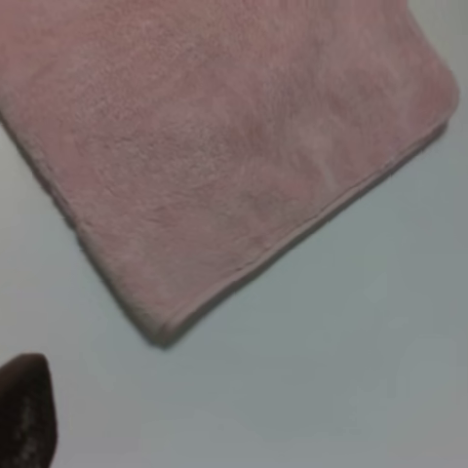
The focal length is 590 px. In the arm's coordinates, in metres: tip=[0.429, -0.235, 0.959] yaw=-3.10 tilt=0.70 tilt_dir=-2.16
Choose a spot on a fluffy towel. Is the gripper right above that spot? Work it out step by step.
Fluffy towel: at (195, 131)
Where the gripper would land: (88, 355)
Gap right in the image ≈ 0.053 m
Gap up in the image ≈ 0.127 m
Image right, in the arm's axes = (cos(yaw), sin(yaw)) = (cos(-3.10), sin(-3.10)) = (-0.999, -0.042)
Image up, in the arm's axes = (-sin(yaw), cos(yaw)) = (0.042, -0.999)
Move = gap right · image right + gap up · image up = 0.053 · (-0.999, -0.042) + 0.127 · (0.042, -0.999) = (-0.048, -0.129) m
Target = tip + move = (0.429, -0.235) + (-0.048, -0.129) = (0.381, -0.364) m
Length of the move = √((-0.048)² + (-0.129)²) = 0.138 m
Lined up (within 0.02 m)? 0.138 ≥ 0.02, so no
